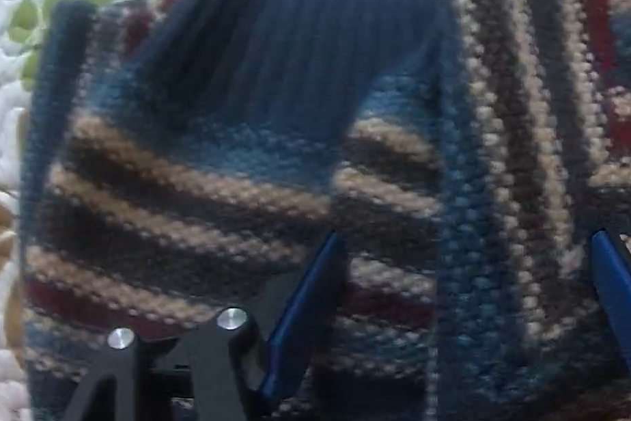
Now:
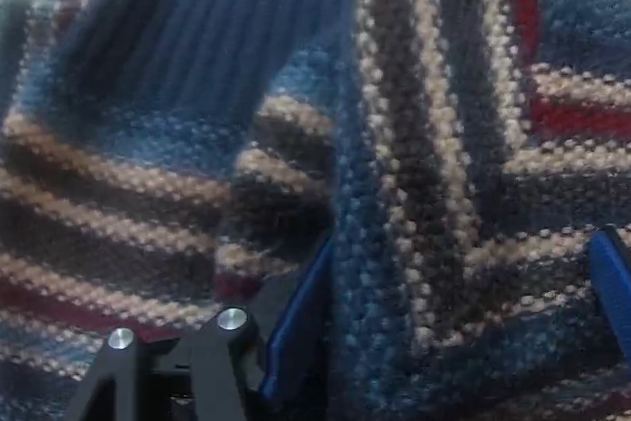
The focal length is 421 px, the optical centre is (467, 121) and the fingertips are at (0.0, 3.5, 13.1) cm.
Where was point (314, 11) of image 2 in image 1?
[393, 37]
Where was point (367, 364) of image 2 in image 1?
[480, 361]
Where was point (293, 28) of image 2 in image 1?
[375, 52]
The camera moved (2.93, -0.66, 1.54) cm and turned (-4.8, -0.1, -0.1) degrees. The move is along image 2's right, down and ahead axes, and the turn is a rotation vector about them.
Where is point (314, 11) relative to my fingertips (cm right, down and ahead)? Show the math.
In image 1: (393, 37)
Lens distortion: too large to triangulate
Estimated depth ~ 14.9 cm
Right of the camera ~ -5.8 cm
Down from the camera ~ -4.2 cm
Offset = (right, down, depth) - fingertips = (-5.8, -4.2, 14.9) - (0.0, 3.5, 13.1) = (-5.8, -7.7, 1.8) cm
Would closing now pinch that exact spot? no
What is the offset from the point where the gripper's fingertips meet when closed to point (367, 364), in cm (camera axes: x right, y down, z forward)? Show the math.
In image 1: (480, 361)
Lens distortion: too large to triangulate
Estimated depth ~ 8.9 cm
Right of the camera ~ -2.5 cm
Down from the camera ~ 6.0 cm
Offset = (right, down, depth) - fingertips = (-2.5, 6.0, 8.9) - (0.0, 3.5, 13.1) = (-2.5, 2.5, -4.2) cm
Would closing now pinch that exact spot? maybe
